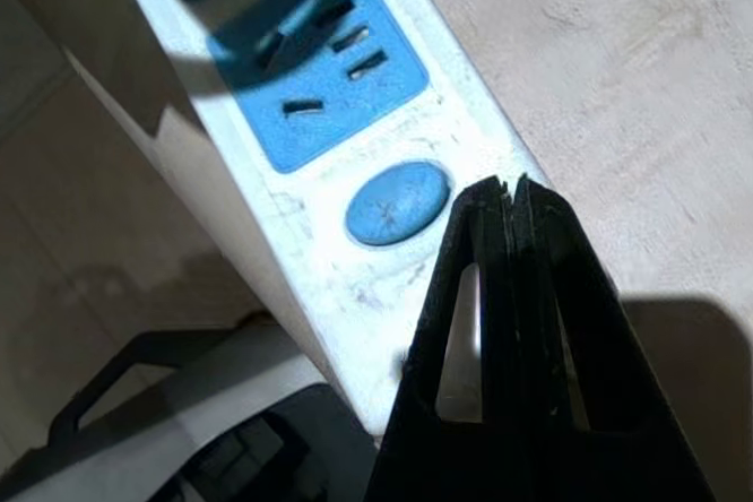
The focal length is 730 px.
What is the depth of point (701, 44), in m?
0.128
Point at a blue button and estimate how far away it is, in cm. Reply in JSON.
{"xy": [395, 204], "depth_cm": 11.9}
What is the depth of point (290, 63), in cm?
12.3
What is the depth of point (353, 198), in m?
0.121
